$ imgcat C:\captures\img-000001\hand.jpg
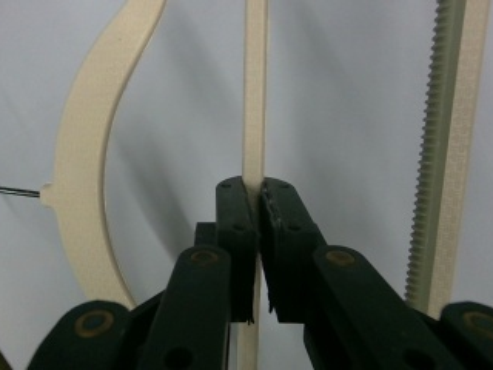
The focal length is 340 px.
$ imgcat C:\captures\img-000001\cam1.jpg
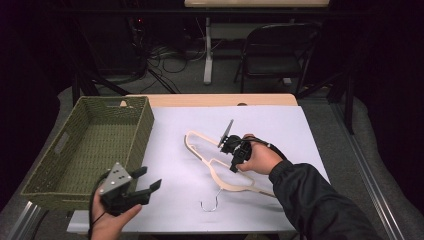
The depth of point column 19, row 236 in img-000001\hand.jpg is 16.5cm.
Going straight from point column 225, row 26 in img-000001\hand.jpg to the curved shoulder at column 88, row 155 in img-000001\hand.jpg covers 9.5cm.
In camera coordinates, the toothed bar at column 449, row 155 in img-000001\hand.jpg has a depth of 8.6cm.
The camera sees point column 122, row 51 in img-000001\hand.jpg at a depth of 8.2cm.
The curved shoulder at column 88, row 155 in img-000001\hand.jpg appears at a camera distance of 8.7cm.
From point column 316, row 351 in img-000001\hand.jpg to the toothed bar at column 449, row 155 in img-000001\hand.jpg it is 5.7cm.
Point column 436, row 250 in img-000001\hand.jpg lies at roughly 9.2cm from the camera.
